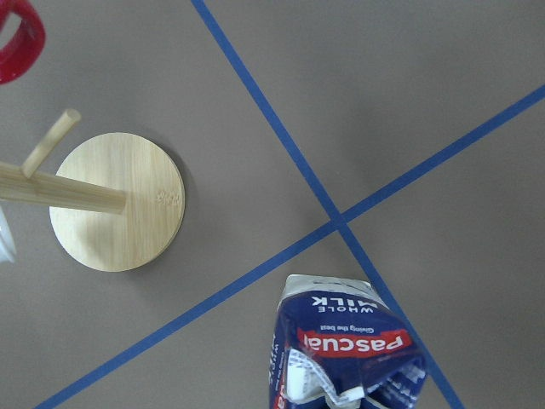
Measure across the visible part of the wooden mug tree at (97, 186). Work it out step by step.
True size ≈ 12.1 cm
Opposite edges: (57, 236), (139, 136)
Apparent size = √((139 − 57)² + (236 − 136)²) = 129 px
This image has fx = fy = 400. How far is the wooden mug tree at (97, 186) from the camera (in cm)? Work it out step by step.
Depth = focal length × true size / apparent size = 400 × 12.1 / 129 = 37.5 cm
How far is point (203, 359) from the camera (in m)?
0.36
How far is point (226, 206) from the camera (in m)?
0.37
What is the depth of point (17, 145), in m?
0.39
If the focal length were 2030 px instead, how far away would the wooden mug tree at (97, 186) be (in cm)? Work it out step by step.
Depth = focal length × true size / apparent size = 2030 × 12.1 / 129 = 190.4 cm
